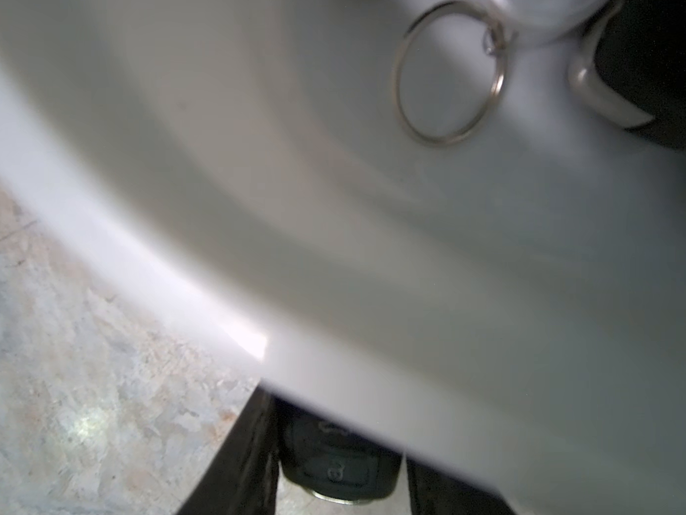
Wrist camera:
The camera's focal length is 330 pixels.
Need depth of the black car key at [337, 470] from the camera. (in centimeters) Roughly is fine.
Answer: 8 cm
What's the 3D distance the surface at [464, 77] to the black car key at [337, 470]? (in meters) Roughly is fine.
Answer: 0.09 m
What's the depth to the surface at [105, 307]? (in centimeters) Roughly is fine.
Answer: 10 cm
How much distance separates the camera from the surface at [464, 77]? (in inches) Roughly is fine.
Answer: 3 in
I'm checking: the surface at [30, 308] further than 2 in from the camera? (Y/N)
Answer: Y
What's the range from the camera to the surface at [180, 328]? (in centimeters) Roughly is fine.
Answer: 10 cm
